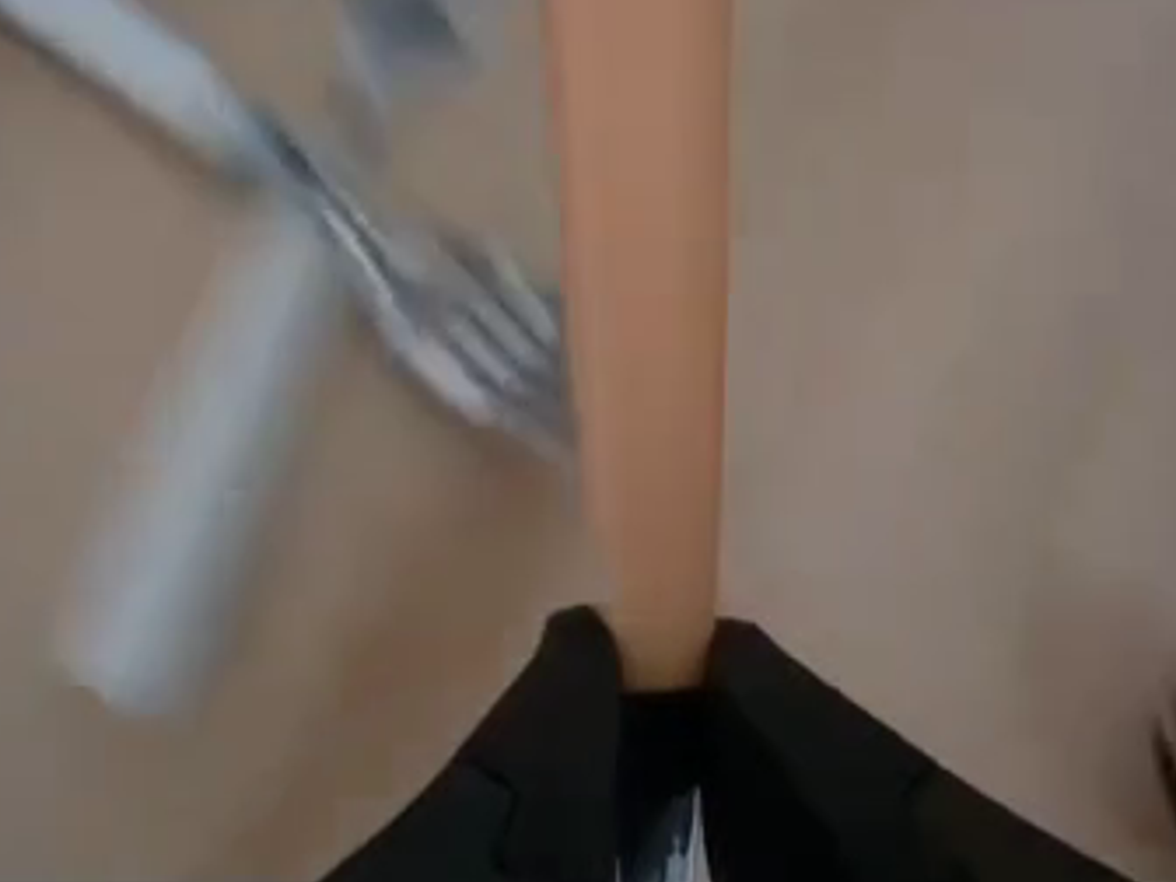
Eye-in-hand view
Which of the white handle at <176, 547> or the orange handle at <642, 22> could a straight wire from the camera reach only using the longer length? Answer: the white handle
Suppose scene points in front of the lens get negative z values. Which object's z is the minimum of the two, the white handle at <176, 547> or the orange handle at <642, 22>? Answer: the white handle
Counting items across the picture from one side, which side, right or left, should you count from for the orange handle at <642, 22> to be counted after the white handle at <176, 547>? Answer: left
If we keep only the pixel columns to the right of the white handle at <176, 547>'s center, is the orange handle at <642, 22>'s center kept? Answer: yes
